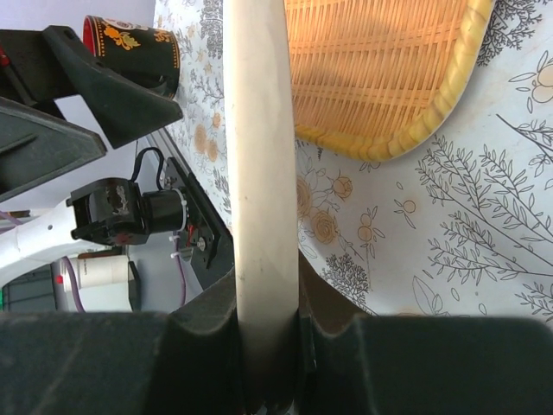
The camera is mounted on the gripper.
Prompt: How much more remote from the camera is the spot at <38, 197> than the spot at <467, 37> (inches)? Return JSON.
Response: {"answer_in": 21.8}

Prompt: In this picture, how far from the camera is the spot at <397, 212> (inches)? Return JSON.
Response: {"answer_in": 8.6}

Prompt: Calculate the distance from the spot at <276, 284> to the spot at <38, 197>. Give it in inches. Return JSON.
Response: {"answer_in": 31.6}

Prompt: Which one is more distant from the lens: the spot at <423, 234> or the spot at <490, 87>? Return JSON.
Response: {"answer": "spot at <423, 234>"}

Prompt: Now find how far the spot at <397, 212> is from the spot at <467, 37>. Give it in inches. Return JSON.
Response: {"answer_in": 4.1}

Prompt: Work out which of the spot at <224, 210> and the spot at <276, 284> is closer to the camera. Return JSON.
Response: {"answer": "spot at <276, 284>"}

